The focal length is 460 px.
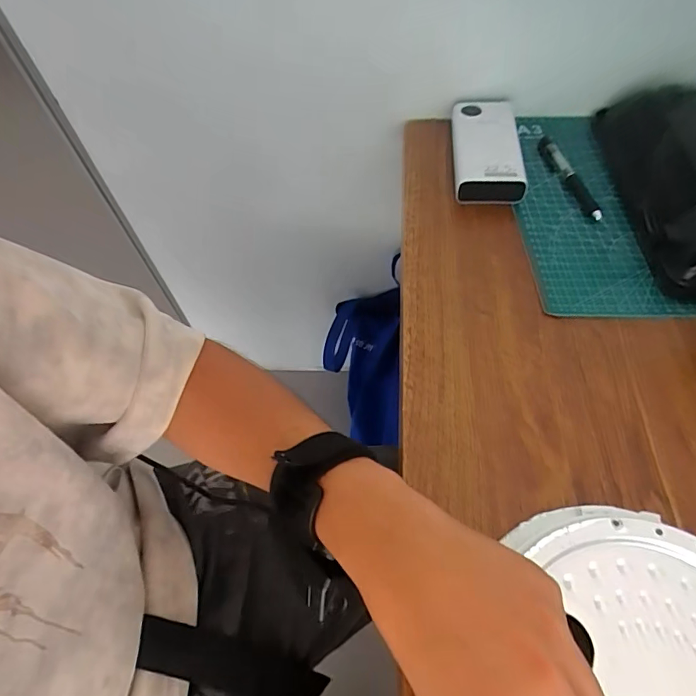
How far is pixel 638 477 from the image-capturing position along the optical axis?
0.311 meters

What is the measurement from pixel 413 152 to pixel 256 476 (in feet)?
1.314

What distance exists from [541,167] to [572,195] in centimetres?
5.2

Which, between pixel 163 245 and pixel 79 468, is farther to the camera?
pixel 163 245

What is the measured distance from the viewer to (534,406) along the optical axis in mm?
343

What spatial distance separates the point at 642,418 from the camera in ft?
1.101

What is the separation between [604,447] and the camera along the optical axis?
324mm

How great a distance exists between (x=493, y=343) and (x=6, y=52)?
0.628 m

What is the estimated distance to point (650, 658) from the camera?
0.245 metres

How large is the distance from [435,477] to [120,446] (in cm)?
21.8

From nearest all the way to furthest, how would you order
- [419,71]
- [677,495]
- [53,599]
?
[53,599] < [677,495] < [419,71]

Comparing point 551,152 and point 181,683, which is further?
point 551,152

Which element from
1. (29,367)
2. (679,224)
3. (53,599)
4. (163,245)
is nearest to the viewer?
(29,367)

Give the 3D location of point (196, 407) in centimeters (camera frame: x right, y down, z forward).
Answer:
(-10.1, 4.0, 31.0)

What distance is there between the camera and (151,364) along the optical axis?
0.976ft

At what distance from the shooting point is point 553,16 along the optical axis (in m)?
0.543

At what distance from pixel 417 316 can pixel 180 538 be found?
0.895 ft

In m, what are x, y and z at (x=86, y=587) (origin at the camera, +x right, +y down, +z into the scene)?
(-0.162, 0.149, 0.288)

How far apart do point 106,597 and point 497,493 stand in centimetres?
26.4

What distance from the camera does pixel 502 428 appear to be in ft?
1.096

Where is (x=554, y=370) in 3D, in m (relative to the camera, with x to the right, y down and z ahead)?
(0.159, 0.017, 0.357)

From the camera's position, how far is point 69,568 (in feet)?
0.907

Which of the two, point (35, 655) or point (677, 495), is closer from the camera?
point (35, 655)
